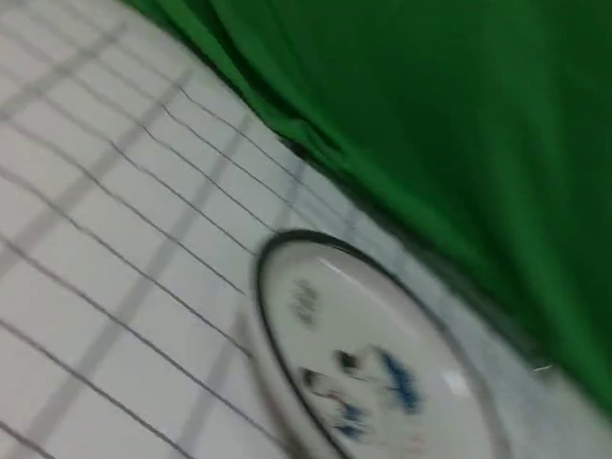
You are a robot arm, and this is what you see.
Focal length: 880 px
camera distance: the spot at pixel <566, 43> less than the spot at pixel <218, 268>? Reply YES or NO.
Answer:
NO.
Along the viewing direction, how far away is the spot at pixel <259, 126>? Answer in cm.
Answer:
59.8cm.
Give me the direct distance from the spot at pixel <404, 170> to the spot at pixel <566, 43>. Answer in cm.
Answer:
14.6cm.
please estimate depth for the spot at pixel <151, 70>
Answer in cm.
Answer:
54.5cm.
